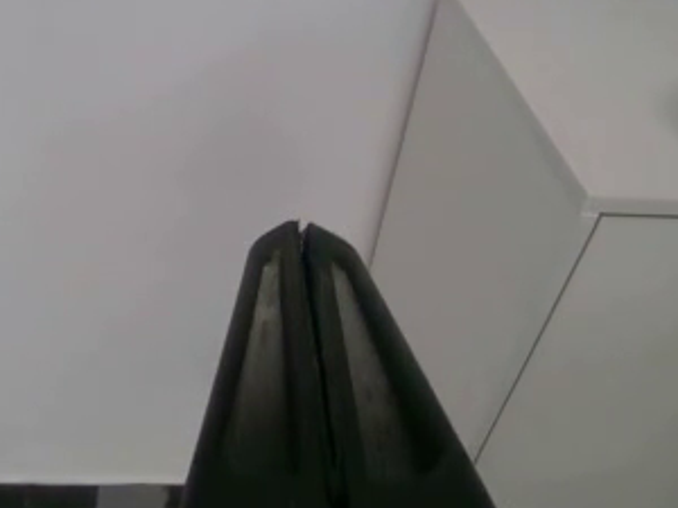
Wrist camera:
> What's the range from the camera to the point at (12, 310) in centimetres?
68.9 cm
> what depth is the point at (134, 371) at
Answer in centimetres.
77.0 cm
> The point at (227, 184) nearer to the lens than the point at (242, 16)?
no
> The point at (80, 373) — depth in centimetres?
76.1 cm
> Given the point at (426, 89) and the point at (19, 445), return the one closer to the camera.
the point at (426, 89)
